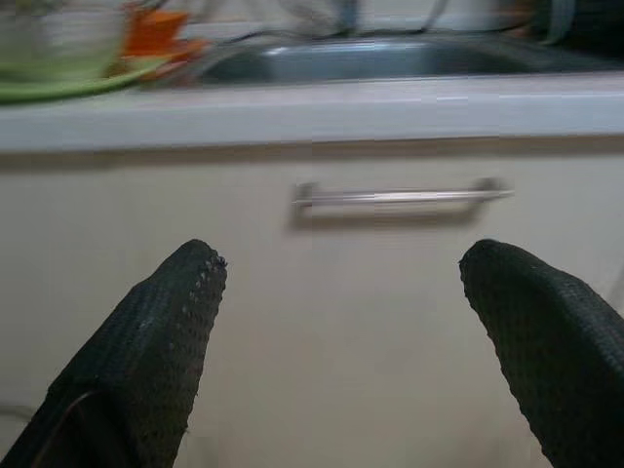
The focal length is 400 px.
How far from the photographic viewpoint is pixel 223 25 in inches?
33.34

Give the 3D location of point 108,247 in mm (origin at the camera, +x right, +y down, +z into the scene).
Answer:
(-229, 15, 436)

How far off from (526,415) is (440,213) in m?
0.351

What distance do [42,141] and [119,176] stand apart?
0.231ft

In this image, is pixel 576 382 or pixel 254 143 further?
pixel 254 143

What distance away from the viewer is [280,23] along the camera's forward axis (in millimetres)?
851

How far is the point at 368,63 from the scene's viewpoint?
79.3 centimetres

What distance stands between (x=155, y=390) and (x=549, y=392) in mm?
68

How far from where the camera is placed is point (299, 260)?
44.4 centimetres

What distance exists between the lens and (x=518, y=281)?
0.263 ft

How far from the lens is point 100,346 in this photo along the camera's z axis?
0.206ft

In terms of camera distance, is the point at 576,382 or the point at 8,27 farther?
the point at 8,27

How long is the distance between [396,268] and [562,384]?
1.279 feet

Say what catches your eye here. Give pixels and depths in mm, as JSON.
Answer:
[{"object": "brushed-metal cabinet handle", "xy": [399, 198], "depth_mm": 392}]

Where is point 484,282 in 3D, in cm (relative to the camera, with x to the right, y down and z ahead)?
(4.0, 1.2, 9.4)

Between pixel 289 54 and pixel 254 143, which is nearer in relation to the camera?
pixel 254 143

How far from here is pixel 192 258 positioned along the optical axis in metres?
0.088

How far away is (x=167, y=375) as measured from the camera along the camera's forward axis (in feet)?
0.223
